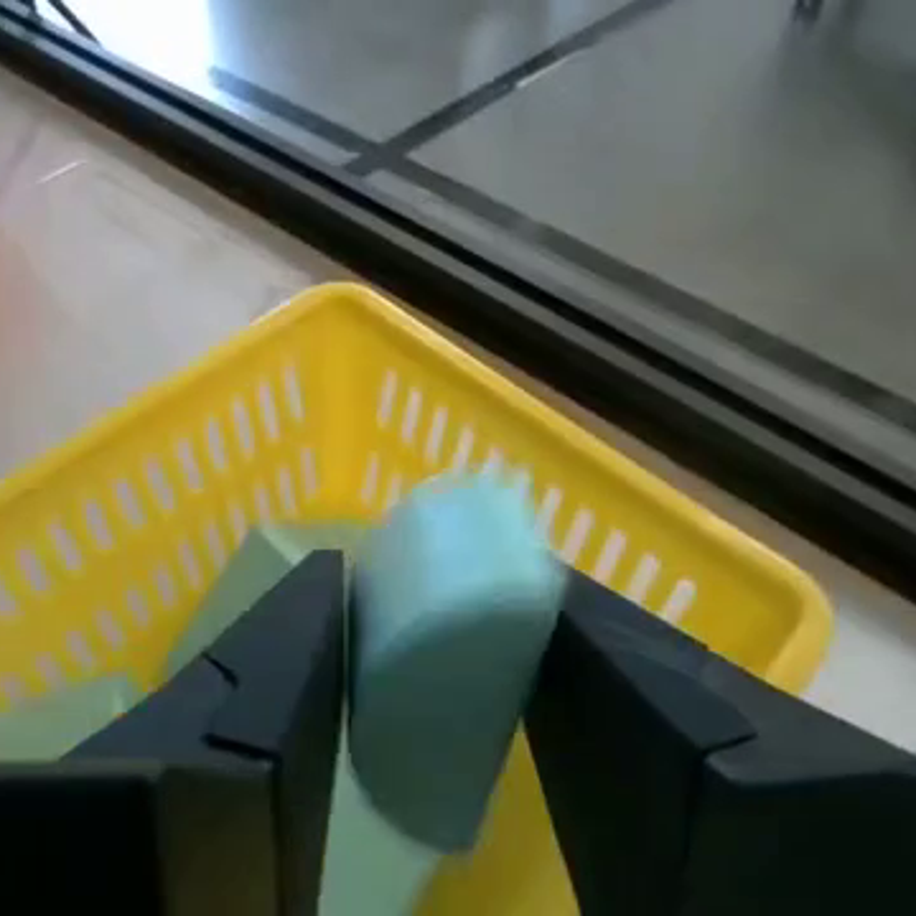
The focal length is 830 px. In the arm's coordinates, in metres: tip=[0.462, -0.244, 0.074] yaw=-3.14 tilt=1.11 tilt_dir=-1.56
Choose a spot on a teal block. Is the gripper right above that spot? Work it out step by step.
Teal block: pixel (441, 650)
Where the gripper would land: (445, 590)
Gap right in the picture ≈ -0.002 m
Gap up in the picture ≈ -0.019 m
Picture right, in the arm's axes = (cos(yaw), sin(yaw)) = (cos(-3.14), sin(-3.14)) = (-1.000, -0.002)
Picture up, in the arm's axes = (-sin(yaw), cos(yaw)) = (0.002, -1.000)
Move = gap right × picture right + gap up × picture up = -0.002 × (-1.000, -0.002) + (-0.019) × (0.002, -1.000) = (0.002, 0.019) m
New position = tip + move = (0.462, -0.244) + (0.002, 0.019) = (0.464, -0.225) m
Distance to move = √(0.002² + 0.019²) = 0.019 m
Lined up (within 0.02 m)? 0.019 < 0.02, so yes
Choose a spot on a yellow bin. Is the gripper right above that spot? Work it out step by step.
Yellow bin: pixel (678, 573)
Where the gripper would land: (445, 590)
Gap right in the picture ≈ 0.043 m
Gap up in the picture ≈ 0.020 m
Picture right, in the arm's axes = (cos(yaw), sin(yaw)) = (cos(-3.14), sin(-3.14)) = (-1.000, -0.002)
Picture up, in the arm's axes = (-sin(yaw), cos(yaw)) = (0.002, -1.000)
Move = gap right × picture right + gap up × picture up = 0.043 × (-1.000, -0.002) + 0.020 × (0.002, -1.000) = (-0.043, -0.020) m
New position = tip + move = (0.462, -0.244) + (-0.043, -0.020) = (0.419, -0.264) m
Distance to move = √((-0.043)² + (-0.020)²) = 0.047 m
Lined up (within 0.02 m)? 0.047 ≥ 0.02, so no
